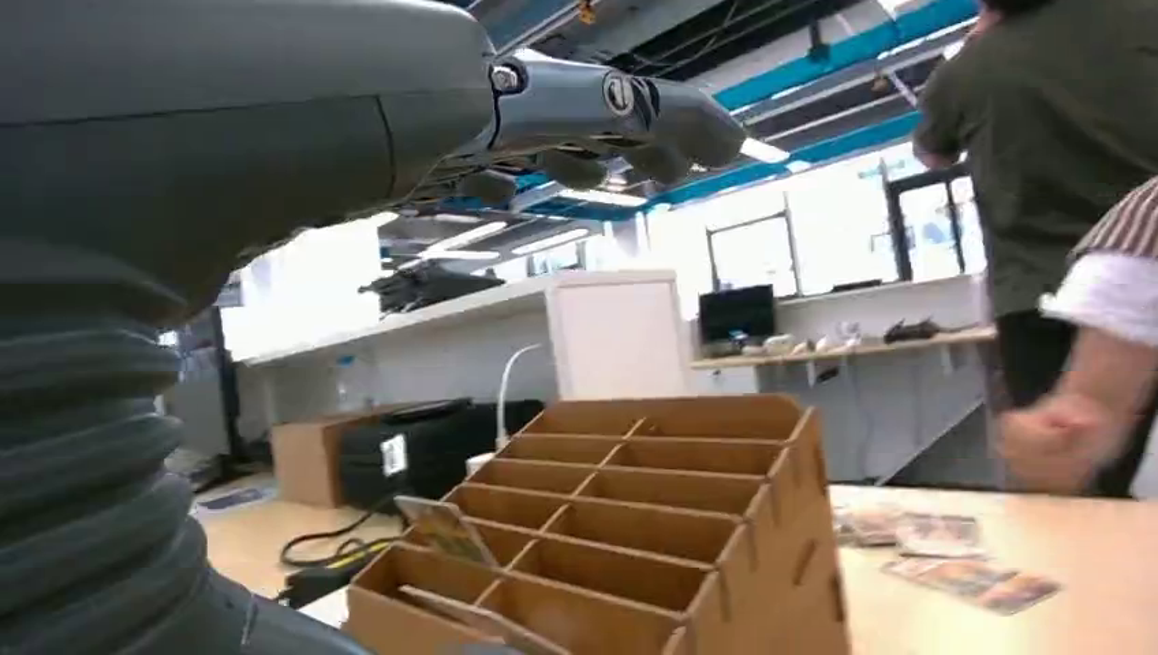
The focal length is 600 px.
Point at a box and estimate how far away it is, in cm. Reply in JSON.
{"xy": [657, 519], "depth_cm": 25.7}
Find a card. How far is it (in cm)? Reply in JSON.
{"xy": [443, 524], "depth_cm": 28.8}
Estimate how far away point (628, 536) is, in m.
0.268
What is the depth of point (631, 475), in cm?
28.9
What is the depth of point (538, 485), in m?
0.333
